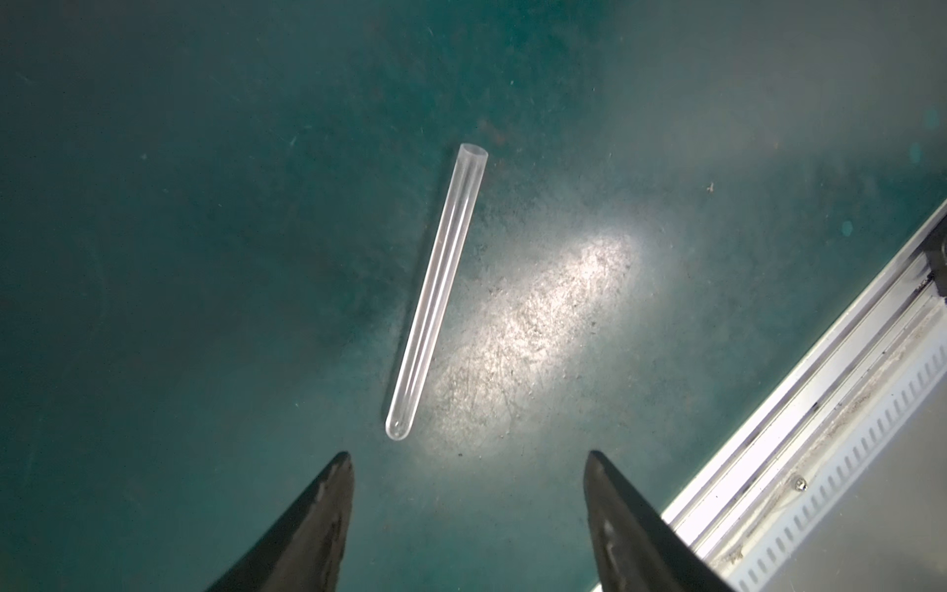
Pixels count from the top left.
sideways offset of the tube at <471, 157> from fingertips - Right by 2 mm
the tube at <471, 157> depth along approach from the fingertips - 129 mm
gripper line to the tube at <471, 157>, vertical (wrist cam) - Up by 65 mm
